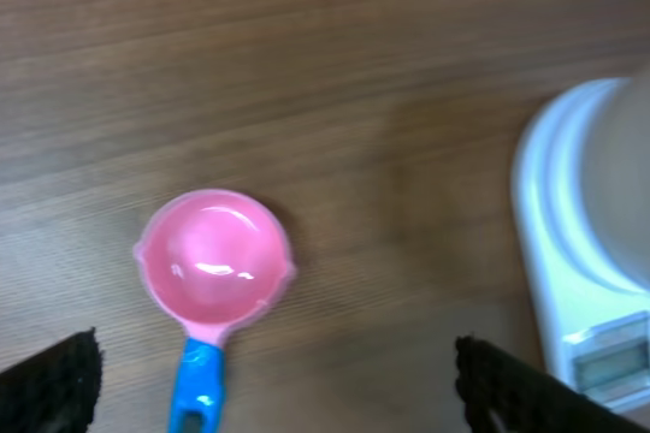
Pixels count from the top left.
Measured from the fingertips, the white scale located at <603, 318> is two hundred sixty millimetres away.
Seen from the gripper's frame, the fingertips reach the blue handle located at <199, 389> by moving forty-six millimetres to the left, one hundred two millimetres down and seventy-six millimetres forward.
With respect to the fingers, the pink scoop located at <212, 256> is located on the left.
